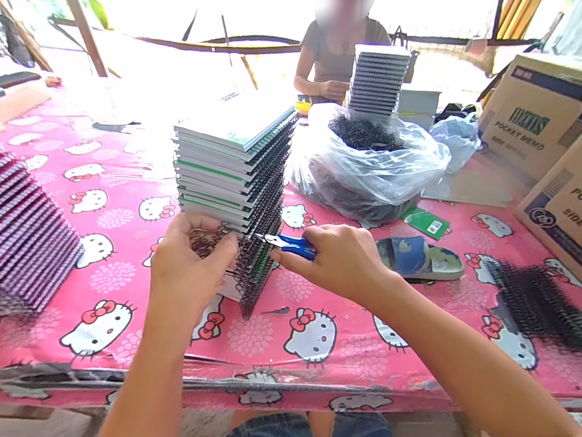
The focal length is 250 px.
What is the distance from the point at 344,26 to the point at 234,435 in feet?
5.340

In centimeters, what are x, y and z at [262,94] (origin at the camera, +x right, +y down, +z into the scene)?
(-18.9, -82.0, 166.3)

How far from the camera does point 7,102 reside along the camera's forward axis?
0.785m

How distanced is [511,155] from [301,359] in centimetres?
86.4

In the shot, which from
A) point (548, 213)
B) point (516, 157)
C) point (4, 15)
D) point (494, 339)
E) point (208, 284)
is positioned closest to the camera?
point (208, 284)

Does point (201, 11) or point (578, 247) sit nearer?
point (578, 247)

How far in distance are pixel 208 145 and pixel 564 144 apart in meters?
0.886

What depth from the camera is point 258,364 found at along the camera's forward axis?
352mm

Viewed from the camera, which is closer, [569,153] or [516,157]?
[569,153]

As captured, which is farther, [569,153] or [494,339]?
[569,153]

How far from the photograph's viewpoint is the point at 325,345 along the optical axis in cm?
37.8

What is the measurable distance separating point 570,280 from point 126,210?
3.089ft

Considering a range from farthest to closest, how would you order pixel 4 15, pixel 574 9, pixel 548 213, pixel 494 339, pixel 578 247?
pixel 574 9 → pixel 4 15 → pixel 548 213 → pixel 578 247 → pixel 494 339

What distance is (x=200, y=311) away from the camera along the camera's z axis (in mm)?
218

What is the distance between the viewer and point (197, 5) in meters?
1.594

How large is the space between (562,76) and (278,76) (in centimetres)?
133.6

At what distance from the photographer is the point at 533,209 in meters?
0.595

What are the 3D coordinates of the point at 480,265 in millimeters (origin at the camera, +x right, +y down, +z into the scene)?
(390, 96, 514)

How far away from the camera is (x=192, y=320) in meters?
0.215

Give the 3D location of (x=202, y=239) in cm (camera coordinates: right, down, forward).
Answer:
(-9.4, 2.2, 26.8)

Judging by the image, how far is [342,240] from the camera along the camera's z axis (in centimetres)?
26.6

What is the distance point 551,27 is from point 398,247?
2.566 meters

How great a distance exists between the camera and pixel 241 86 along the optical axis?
178.5 cm
